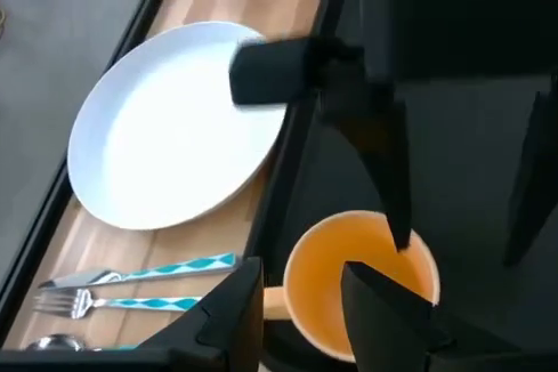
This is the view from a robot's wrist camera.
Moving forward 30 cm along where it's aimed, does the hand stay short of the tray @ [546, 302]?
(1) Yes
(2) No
(2)
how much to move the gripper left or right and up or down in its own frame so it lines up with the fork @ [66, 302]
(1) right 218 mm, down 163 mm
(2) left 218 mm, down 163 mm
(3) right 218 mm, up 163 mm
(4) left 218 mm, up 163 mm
(2)
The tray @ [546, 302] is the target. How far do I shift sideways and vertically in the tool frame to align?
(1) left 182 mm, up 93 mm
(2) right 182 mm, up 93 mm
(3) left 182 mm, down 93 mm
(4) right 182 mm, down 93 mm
(4)
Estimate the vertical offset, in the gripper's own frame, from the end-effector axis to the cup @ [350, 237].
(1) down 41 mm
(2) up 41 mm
(1)
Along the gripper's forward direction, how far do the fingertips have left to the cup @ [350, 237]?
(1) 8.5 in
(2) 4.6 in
(2)
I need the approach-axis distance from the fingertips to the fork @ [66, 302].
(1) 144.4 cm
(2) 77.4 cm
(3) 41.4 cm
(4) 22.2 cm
(4)
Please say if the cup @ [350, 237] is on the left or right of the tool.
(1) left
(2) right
(2)
